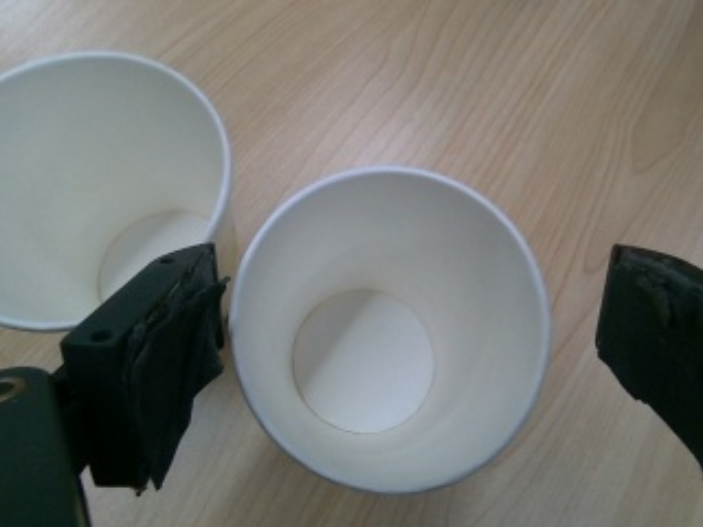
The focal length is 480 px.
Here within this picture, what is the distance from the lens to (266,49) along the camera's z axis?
0.225 m

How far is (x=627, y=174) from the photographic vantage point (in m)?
0.213

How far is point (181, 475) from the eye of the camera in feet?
0.537

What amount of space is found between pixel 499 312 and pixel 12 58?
239mm

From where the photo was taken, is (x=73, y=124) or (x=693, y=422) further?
(x=73, y=124)

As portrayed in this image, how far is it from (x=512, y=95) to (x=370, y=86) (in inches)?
2.68

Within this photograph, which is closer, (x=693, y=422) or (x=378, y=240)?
(x=693, y=422)

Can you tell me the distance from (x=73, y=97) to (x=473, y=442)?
0.129 meters

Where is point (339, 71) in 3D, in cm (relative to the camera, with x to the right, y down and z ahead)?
(-0.5, -9.0, 22.3)

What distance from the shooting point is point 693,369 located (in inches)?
2.81

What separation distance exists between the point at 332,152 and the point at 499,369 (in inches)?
5.25

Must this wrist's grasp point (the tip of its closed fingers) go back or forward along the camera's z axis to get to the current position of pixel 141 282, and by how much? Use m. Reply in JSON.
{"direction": "back", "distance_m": 0.033}

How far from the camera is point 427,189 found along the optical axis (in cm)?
11.2

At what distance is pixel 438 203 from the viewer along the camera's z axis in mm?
115

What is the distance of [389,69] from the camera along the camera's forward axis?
0.739 ft

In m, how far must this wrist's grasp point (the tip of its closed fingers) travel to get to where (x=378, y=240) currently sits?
0.028

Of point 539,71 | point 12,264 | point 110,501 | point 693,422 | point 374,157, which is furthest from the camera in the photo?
point 539,71

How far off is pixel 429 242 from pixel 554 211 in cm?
10.1

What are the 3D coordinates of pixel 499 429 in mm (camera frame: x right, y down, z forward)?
(28, 31, 89)

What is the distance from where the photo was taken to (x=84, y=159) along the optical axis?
14.3cm

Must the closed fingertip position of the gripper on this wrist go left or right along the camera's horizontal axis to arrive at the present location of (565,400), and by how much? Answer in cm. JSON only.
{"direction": "right", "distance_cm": 6.9}

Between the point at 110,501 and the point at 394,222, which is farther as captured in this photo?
the point at 110,501

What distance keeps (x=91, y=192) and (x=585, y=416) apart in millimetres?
191

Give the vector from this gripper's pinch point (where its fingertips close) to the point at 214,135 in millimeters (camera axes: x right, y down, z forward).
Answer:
(-47, -40, 7)

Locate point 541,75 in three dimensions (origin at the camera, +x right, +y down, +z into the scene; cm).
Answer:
(9.3, -9.2, 22.9)

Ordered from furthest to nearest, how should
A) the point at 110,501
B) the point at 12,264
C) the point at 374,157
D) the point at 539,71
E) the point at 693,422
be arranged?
the point at 539,71
the point at 374,157
the point at 110,501
the point at 12,264
the point at 693,422

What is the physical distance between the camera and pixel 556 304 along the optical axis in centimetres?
19.1
